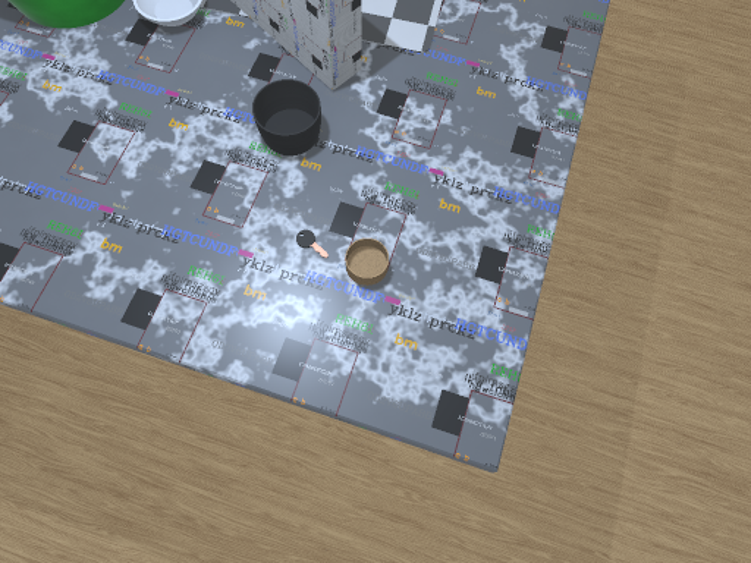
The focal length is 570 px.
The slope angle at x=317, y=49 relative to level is 90 deg.
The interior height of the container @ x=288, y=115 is 42 millimeters.
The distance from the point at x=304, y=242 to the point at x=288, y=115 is 162 millimeters.
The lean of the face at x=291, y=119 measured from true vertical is 90 deg.
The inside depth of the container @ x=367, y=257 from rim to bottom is 17 millimeters.
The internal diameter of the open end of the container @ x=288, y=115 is 69 millimeters.
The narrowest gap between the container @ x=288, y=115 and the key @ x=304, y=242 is 91 millimeters.
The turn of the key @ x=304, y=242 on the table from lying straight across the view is 33 deg.
